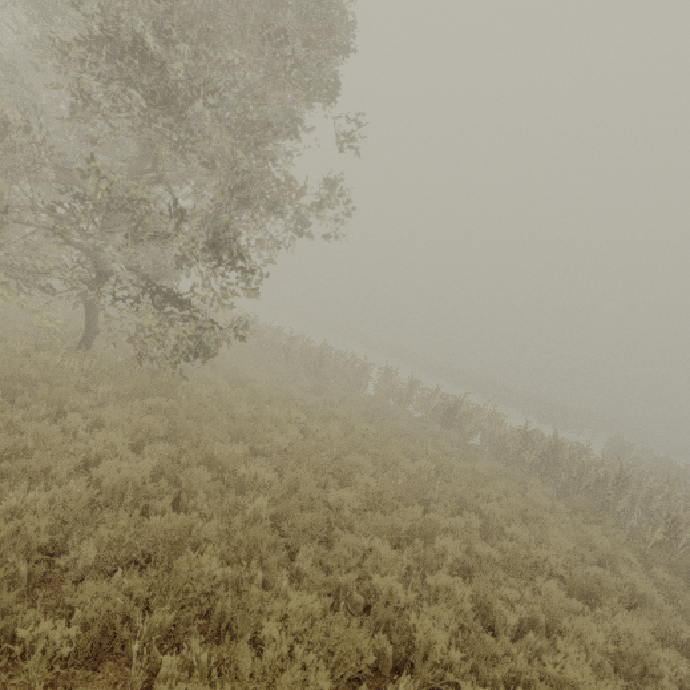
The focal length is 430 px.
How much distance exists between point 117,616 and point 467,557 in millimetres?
5404

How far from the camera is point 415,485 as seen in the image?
955cm

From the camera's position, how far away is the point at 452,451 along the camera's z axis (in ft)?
46.2

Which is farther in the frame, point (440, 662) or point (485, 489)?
point (485, 489)

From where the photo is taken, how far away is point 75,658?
393cm

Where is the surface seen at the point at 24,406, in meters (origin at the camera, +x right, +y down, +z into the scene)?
(-5.96, 1.13, 8.14)

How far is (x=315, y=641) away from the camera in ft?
14.5

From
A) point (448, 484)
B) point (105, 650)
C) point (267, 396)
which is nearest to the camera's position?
point (105, 650)

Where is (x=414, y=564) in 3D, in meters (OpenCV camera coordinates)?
(1.10, 3.45, 6.85)

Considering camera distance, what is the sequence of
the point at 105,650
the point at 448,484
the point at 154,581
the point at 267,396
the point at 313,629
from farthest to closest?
the point at 267,396
the point at 448,484
the point at 313,629
the point at 154,581
the point at 105,650

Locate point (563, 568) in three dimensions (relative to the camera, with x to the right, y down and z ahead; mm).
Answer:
(4129, 4213, 8131)

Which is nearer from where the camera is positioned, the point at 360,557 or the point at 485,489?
the point at 360,557

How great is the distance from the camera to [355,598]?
525 centimetres

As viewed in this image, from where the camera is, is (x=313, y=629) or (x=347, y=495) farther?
(x=347, y=495)

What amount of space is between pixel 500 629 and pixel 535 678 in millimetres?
991

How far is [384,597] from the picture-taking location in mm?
5498

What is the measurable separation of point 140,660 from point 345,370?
56.7 feet

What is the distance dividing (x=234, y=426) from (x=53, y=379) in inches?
148

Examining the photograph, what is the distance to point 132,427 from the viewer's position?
299 inches

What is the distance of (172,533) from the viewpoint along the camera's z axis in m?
5.17

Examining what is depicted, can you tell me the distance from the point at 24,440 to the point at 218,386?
6.12 metres

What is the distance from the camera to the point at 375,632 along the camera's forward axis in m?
5.46

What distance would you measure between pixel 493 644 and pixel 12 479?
622 cm
